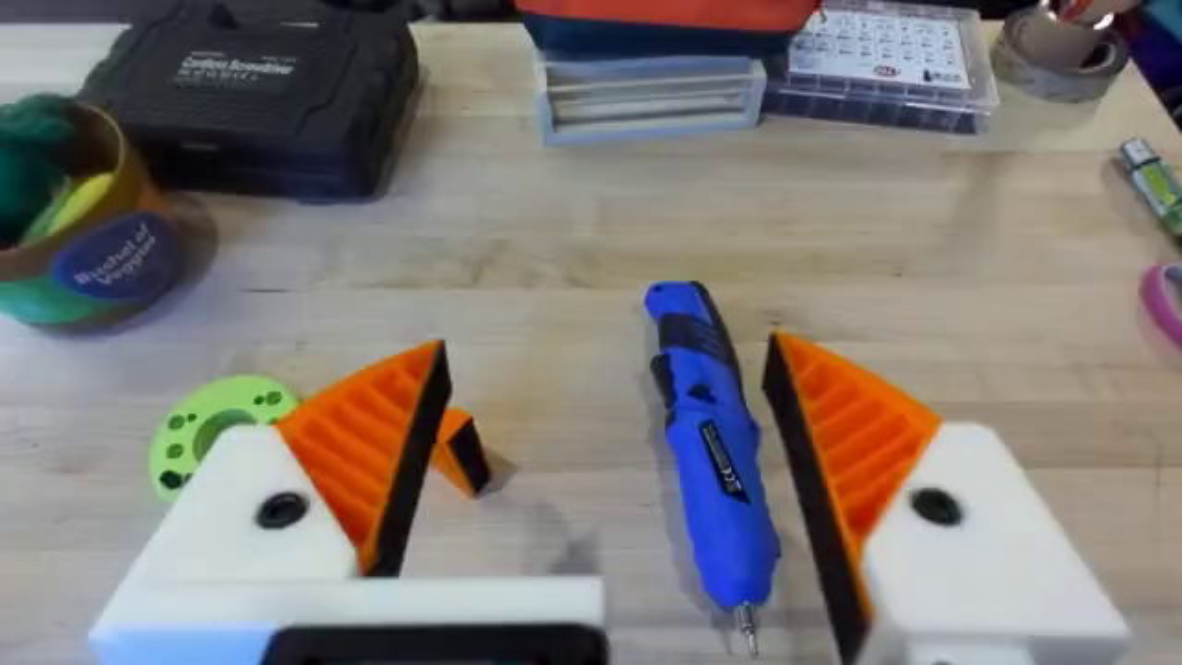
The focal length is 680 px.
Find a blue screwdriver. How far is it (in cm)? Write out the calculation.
Position in the image: (711, 431)
Endpoints: (677, 284), (755, 619)
Size in the image = √((755 - 677)² + (619 - 284)²) = 344 px
Physical size ≈ 20.6 cm
Distance = focal length × physical size / size in the image = 680 × 20.6 / 344 = 40.7 cm
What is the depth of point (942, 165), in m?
0.56
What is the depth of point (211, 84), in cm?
51.1
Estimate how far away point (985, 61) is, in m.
0.57
